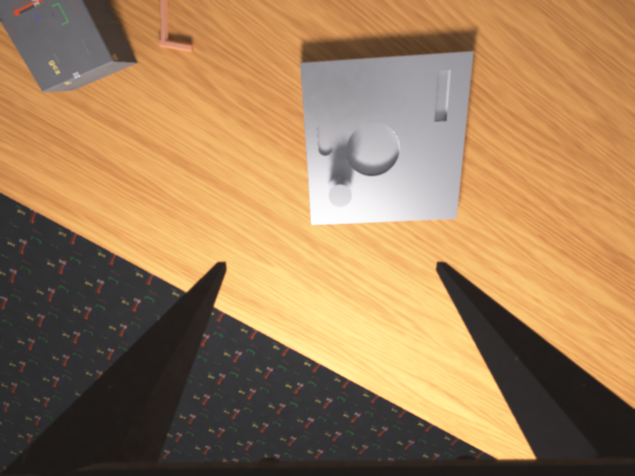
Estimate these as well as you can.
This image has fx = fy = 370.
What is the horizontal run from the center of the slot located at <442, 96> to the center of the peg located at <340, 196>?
0.122 m.
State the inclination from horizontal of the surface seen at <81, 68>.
1 deg.
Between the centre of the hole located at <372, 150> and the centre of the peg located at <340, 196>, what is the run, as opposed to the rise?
0.048 m.
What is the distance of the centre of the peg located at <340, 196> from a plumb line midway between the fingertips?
0.021 m.
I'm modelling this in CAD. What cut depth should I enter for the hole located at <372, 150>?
0.008 m.
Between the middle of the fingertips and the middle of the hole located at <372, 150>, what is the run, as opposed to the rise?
0.040 m.
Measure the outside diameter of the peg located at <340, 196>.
0.022 m.
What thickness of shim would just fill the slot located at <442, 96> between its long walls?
0.011 m.
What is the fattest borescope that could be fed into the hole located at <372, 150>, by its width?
0.050 m.
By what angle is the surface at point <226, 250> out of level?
0 deg.
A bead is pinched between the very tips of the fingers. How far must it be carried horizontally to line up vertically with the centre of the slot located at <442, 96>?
0.114 m.
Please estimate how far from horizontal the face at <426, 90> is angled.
0 deg.
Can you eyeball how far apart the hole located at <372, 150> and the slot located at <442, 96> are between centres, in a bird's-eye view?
0.075 m.
